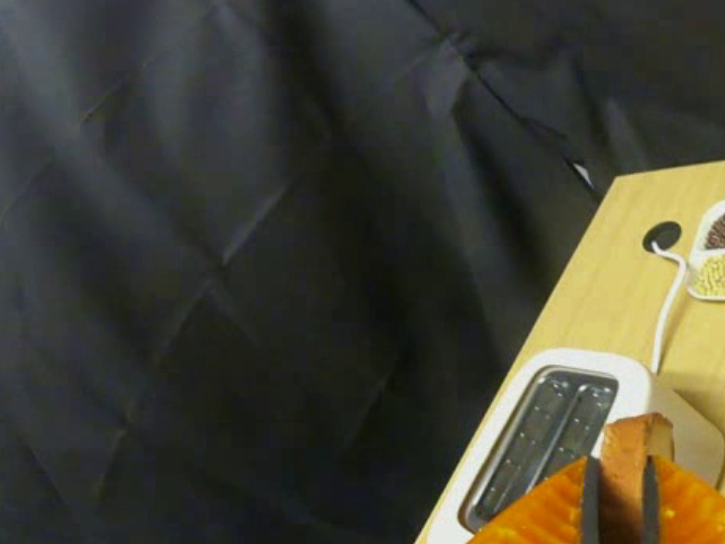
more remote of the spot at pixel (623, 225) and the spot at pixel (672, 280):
The spot at pixel (623, 225).
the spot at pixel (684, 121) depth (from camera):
76.6 centimetres.
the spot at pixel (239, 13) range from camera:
90.2 centimetres.
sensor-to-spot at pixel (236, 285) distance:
92.9 centimetres.
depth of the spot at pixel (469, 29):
91.8 centimetres.
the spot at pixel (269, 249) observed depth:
95.0 centimetres.
